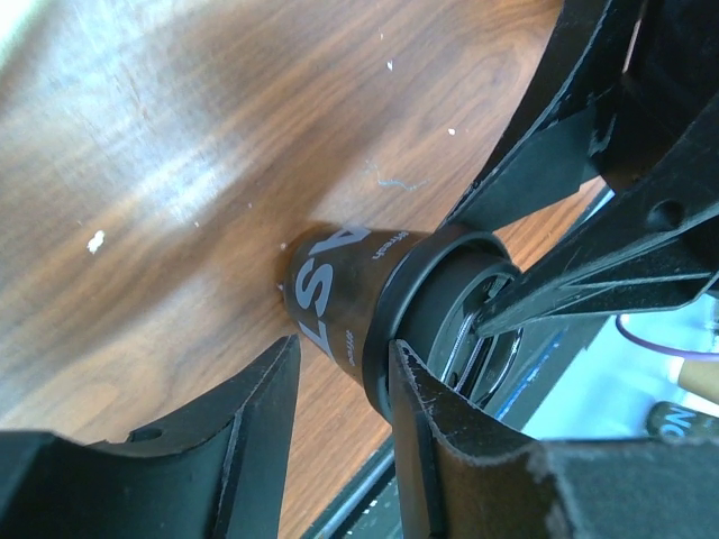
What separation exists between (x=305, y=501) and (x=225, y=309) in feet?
0.496

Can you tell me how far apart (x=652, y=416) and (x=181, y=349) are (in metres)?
0.771

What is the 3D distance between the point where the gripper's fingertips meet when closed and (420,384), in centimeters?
5.3

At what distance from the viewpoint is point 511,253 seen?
36.6 cm

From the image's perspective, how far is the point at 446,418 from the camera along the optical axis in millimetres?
81

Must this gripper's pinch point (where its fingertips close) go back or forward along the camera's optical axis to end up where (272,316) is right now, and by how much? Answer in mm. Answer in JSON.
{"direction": "forward", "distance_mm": 88}

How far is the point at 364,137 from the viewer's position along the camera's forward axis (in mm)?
245

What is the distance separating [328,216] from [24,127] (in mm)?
136

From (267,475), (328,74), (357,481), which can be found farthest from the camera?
(357,481)

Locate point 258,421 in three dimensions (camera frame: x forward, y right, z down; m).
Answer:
(0.087, -0.021, 0.030)

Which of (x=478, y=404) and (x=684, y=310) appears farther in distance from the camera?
(x=684, y=310)

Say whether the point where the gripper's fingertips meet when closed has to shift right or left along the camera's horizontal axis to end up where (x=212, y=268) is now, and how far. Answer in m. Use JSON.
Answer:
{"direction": "left", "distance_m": 0.065}

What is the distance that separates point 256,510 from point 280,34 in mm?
197

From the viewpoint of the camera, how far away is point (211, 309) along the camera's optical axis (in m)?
0.214

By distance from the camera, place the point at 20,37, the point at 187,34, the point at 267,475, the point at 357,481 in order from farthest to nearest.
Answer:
the point at 357,481 → the point at 187,34 → the point at 20,37 → the point at 267,475

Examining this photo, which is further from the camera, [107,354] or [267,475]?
[107,354]

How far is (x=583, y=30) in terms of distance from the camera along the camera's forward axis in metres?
0.135

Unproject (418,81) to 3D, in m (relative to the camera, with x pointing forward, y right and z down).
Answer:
(0.259, 0.031, -0.114)

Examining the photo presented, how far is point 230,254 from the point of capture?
0.213m

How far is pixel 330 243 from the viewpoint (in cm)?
20.4

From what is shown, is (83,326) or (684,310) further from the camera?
(684,310)

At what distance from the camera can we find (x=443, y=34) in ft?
0.861

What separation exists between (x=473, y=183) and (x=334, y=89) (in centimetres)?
9.8

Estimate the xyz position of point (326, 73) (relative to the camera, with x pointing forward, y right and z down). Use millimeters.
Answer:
(221, -20, -101)

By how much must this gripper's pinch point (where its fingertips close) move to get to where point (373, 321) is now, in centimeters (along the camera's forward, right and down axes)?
(0.7, 1.1, -0.7)

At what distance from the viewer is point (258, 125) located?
20.6 centimetres

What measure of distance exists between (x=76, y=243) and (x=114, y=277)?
20 millimetres
